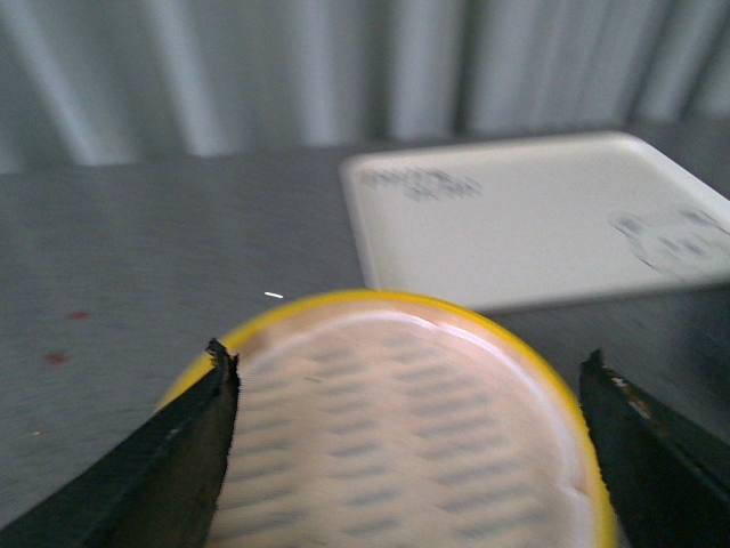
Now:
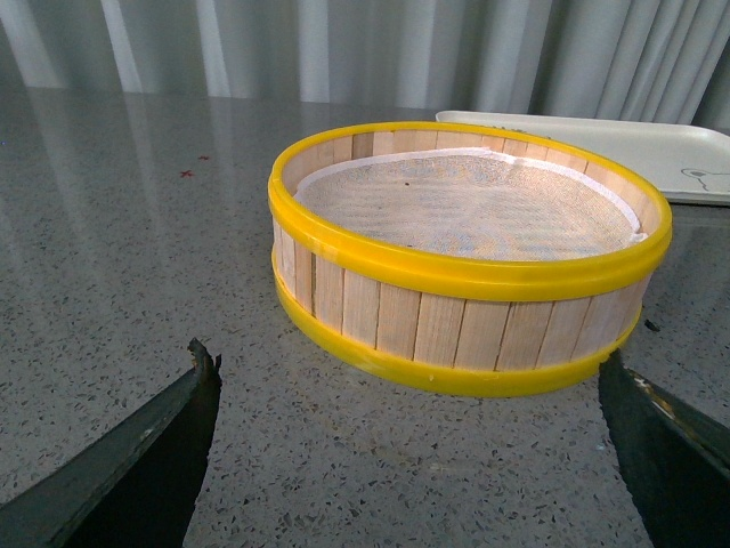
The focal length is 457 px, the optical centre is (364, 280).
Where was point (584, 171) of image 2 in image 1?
[514, 357]
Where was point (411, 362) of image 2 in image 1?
out of view
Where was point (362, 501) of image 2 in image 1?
out of view
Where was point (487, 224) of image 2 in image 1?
[411, 455]
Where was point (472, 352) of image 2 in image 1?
out of view
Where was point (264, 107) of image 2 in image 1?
[148, 179]
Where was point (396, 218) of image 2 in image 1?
[303, 468]
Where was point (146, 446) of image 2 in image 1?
on the gripper
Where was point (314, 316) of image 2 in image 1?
out of view
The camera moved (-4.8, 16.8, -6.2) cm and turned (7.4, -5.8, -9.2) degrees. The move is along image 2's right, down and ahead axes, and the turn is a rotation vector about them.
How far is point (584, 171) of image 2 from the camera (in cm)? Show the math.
Match in image 1: (514, 357)
Lens distortion: small
Without the rotation = (514, 357) rotated by (-7.4, 5.8, 9.2) degrees = (553, 453)
Parallax in y = 453 - 171 = 282 px
Pixels from centre = 453 - 280 = 173 px
Depth = (focal length × move down - pixels from centre × move ahead) / parallax = (457 × 16.8 - 173 × (-6.2)) / 282 = (7677.6 - (-1072.6)) / 282 = 8750.2 / 282 = 31.0 cm
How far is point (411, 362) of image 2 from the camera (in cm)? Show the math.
Match in image 1: out of view, so can't triangulate
Estimated depth ≈ 20.1 cm
